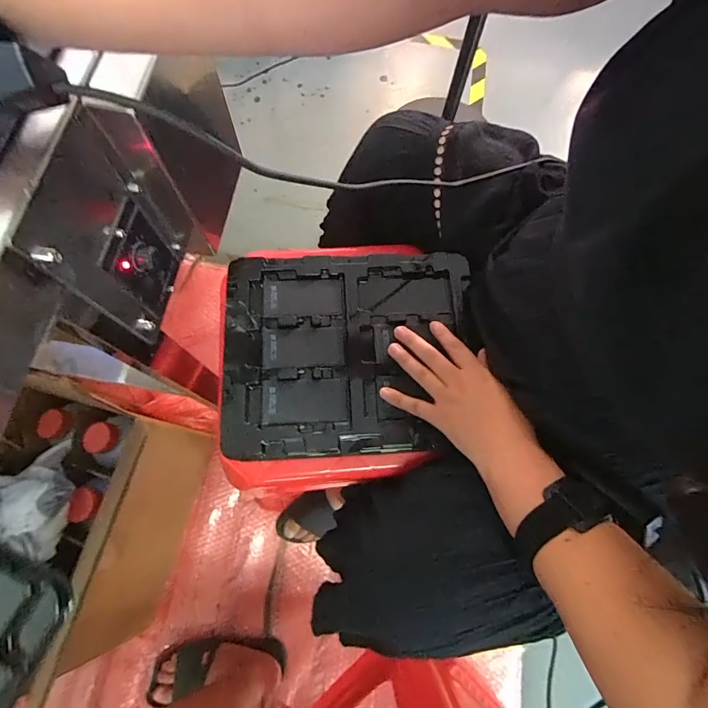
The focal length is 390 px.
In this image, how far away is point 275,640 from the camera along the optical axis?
778mm

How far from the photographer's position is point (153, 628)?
2.504 feet

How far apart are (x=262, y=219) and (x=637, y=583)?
3.621 feet

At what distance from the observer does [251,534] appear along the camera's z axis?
33.39 inches

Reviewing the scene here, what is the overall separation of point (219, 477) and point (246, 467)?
517mm

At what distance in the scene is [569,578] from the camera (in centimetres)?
23.9

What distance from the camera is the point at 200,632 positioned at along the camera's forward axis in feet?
2.607

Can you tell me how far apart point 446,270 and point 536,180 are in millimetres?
129

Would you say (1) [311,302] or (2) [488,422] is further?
(1) [311,302]

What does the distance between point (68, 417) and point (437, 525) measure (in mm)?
649

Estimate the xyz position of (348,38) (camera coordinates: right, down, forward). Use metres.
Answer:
(-0.003, -0.144, 0.180)

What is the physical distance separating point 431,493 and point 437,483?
1.0 cm

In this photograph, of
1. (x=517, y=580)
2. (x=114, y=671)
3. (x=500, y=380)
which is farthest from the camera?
(x=114, y=671)

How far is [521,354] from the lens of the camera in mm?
338

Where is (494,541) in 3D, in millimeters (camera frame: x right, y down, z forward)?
(113, 150, 314)

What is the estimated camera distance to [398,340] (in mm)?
414

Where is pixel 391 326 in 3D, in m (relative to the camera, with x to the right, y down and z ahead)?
(0.041, -0.030, 0.427)

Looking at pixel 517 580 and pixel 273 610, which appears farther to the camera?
pixel 273 610

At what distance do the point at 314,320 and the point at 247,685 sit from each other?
65.8 centimetres

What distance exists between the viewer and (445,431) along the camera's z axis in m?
0.366

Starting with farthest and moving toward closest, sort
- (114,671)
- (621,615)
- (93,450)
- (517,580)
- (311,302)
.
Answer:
(114,671), (93,450), (311,302), (517,580), (621,615)

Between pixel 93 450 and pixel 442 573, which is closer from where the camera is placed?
pixel 442 573

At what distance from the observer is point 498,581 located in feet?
0.997
